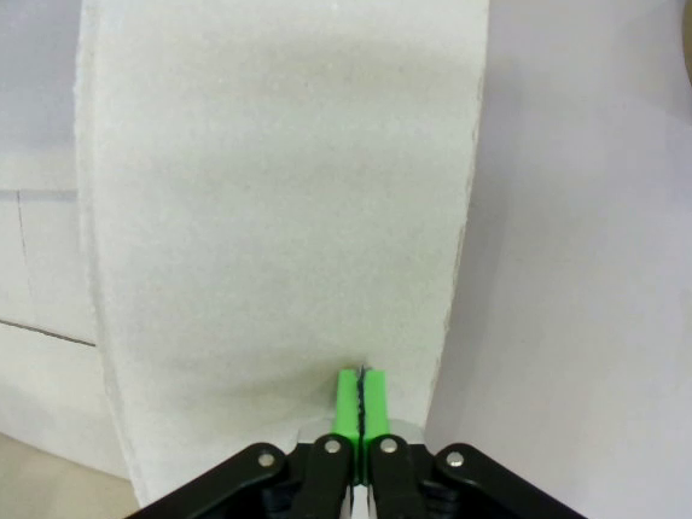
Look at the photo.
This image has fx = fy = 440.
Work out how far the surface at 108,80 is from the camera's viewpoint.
10.0 cm.
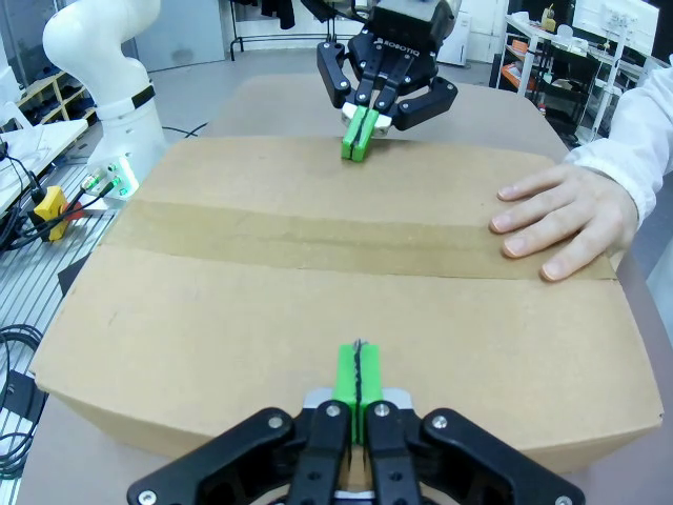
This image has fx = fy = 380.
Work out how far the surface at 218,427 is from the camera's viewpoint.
13.7 cm.
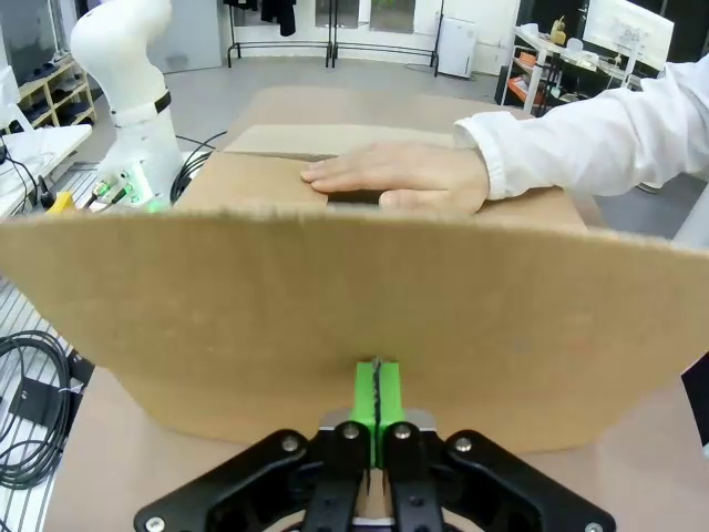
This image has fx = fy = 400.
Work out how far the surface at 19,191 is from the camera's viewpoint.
62.9 cm.
